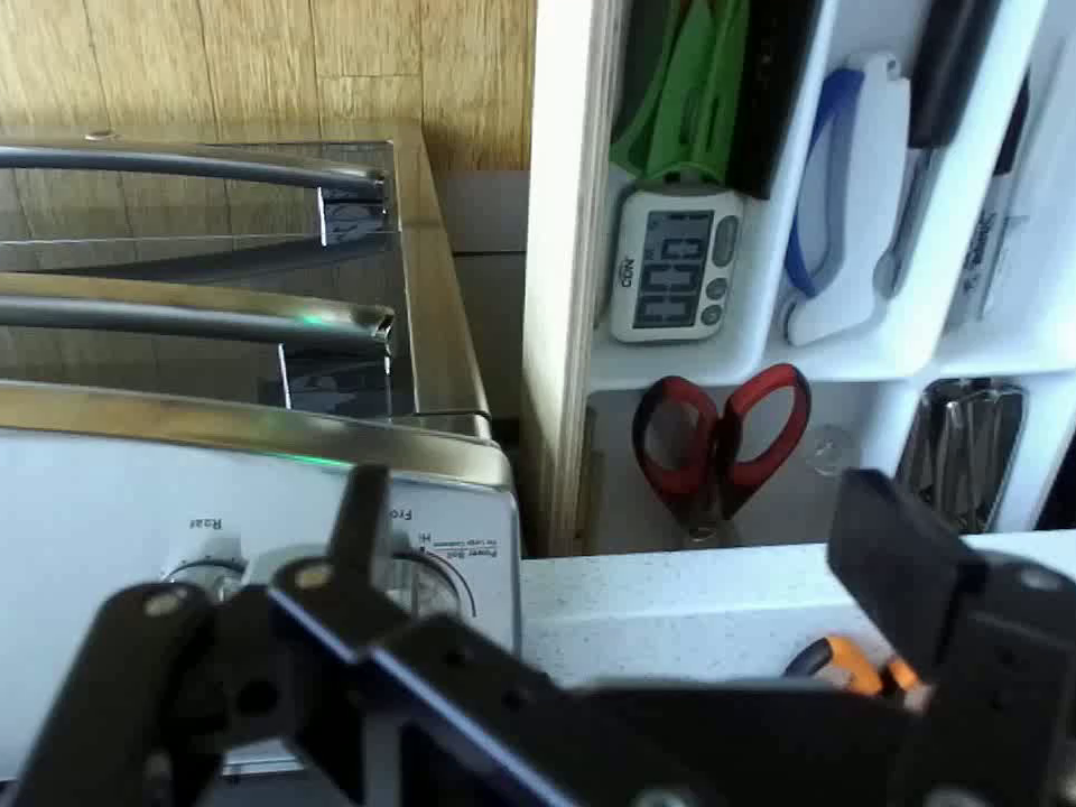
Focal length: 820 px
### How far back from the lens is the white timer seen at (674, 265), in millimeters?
It's about 418 millimeters away.

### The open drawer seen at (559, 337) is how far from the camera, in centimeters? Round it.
The depth is 41 centimeters.

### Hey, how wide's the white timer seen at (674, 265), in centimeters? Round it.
It measures about 6 centimeters.

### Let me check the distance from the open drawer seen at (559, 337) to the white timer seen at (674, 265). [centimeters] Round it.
Close to 7 centimeters.

